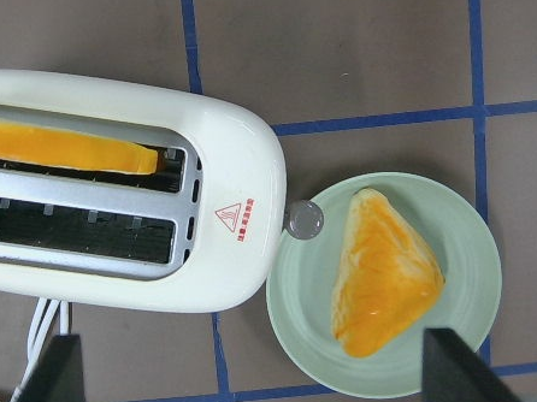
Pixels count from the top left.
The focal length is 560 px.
Prompt: In the camera's view, should the gripper head right or left to get from the toaster to the toast wedge?
Response: right

Prompt: For a person standing where the camera is and facing the same way, which hand, left or right, is farther from the toast wedge?
Response: left

Prompt: If this image were a map with north pointing down, which of the toaster or the toast wedge would lie further north?
Response: the toast wedge

